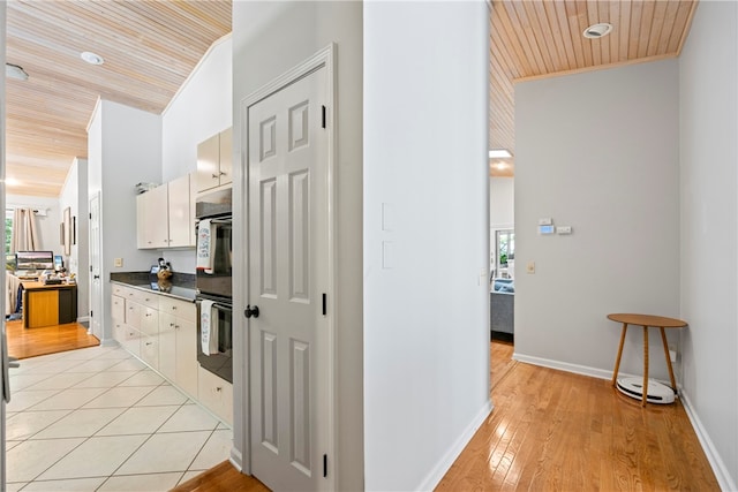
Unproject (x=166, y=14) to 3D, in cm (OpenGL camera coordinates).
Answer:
(-176, 201, -315)

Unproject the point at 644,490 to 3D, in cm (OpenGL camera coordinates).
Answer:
(142, -126, -187)

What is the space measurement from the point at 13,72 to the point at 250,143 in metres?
3.73

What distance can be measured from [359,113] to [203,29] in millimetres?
2959

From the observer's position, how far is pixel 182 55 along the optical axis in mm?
3865

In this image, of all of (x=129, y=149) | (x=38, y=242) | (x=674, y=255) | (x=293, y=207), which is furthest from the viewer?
(x=38, y=242)

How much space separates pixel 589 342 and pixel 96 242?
608 centimetres

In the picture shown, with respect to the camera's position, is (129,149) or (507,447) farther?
(129,149)

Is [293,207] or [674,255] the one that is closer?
[293,207]

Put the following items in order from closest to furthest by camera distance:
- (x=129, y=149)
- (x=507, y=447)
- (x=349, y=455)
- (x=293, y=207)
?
(x=349, y=455), (x=293, y=207), (x=507, y=447), (x=129, y=149)

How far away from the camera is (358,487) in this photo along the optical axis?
4.72 feet

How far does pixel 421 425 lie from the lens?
1.78m

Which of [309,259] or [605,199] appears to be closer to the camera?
[309,259]

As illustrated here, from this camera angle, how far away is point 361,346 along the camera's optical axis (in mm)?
1419

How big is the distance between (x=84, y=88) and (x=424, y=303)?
16.5 feet

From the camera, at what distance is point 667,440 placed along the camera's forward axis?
2330mm

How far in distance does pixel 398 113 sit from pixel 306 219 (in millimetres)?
635

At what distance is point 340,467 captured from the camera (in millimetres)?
1509

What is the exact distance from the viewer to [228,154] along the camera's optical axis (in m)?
2.55

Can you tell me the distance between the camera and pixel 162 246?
416 centimetres

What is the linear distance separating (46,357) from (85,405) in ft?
6.27

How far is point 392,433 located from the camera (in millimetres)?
1569

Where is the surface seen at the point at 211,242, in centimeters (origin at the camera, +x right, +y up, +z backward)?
(-105, 2, -241)
